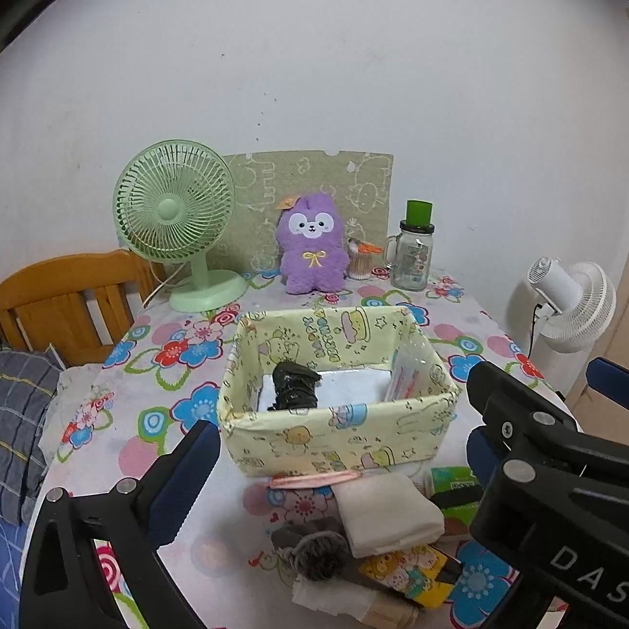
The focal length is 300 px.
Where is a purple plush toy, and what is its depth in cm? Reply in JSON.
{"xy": [310, 230], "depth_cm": 55.8}
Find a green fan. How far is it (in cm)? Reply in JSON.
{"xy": [173, 202], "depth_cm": 36.5}
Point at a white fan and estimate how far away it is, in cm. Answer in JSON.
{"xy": [579, 293], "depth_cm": 61.5}
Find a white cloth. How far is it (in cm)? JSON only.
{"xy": [385, 516], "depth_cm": 19.3}
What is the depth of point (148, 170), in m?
0.332
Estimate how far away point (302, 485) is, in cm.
24.6
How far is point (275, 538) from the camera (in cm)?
18.7
